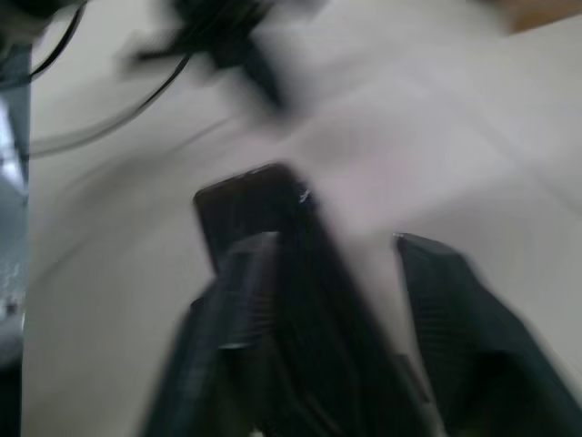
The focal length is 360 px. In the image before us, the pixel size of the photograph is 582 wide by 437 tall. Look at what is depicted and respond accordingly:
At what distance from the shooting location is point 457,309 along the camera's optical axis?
0.219 ft

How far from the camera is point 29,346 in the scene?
248 mm

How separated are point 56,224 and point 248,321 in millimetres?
308

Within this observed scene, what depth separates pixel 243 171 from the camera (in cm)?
30.0

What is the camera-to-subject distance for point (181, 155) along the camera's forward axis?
32.0cm

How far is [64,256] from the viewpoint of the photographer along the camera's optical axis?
0.286m

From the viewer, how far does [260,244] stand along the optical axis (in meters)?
0.085

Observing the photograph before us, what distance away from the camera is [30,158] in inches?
13.74

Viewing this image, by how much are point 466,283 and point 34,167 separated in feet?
1.301

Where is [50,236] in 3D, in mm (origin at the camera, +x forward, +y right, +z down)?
(300, -200, 16)

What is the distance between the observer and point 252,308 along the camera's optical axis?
0.220ft

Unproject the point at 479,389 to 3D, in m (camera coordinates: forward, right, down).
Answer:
(0.064, 0.035, 0.031)

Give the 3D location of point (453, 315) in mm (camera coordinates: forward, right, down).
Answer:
(67, 31, 19)

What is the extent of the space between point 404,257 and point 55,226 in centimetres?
31.3

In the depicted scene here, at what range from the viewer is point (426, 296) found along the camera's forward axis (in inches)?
3.05
